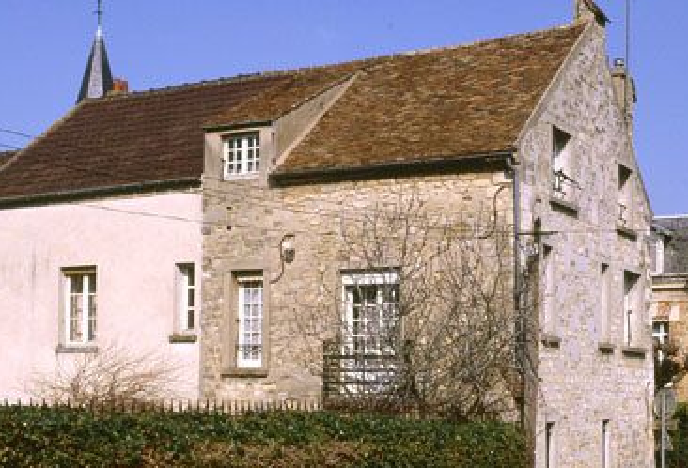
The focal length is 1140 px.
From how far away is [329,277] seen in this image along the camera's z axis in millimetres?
20972

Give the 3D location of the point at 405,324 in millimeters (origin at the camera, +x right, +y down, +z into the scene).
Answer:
(1050, 1556, 19574)

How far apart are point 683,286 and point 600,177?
30.9 metres

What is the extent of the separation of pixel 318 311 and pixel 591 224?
6037 mm

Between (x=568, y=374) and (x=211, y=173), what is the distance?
797 centimetres

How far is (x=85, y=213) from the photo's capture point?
24471 mm

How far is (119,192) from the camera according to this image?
78.8 ft

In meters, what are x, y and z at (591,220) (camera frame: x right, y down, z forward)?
(4.97, -0.26, 23.06)

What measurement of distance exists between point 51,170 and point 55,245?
2.04m

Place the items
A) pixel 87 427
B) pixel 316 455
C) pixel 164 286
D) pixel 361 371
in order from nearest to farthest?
pixel 87 427
pixel 316 455
pixel 361 371
pixel 164 286

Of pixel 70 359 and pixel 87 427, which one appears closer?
pixel 87 427

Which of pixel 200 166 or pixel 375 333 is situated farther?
pixel 200 166

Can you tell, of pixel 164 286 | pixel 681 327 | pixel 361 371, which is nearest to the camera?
pixel 361 371

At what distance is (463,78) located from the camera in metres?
22.9

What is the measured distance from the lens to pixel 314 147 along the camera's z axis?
22129 millimetres

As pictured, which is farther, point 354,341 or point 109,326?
point 109,326

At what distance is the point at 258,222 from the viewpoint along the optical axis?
2204cm

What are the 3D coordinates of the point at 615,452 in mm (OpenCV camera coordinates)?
(5695, 4575, 23771)

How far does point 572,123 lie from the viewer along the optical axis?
22153 mm

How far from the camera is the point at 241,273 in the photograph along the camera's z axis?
2223 centimetres

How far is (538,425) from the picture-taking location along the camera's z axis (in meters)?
19.9

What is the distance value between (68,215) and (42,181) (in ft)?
4.60

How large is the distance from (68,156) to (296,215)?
7385 millimetres
